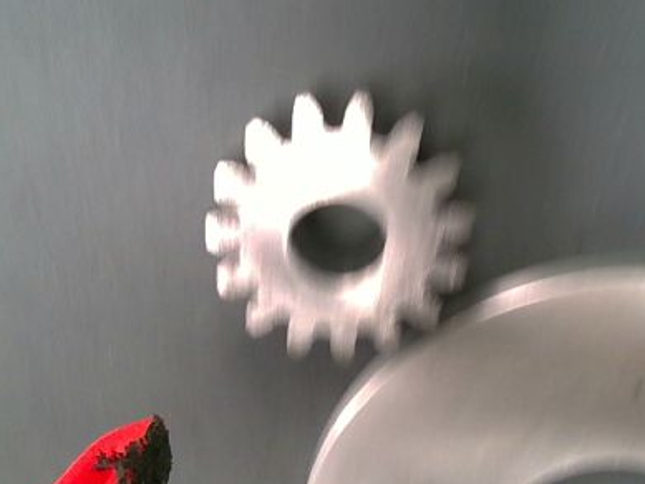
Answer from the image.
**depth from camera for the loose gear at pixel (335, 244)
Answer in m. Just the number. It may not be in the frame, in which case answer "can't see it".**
0.113

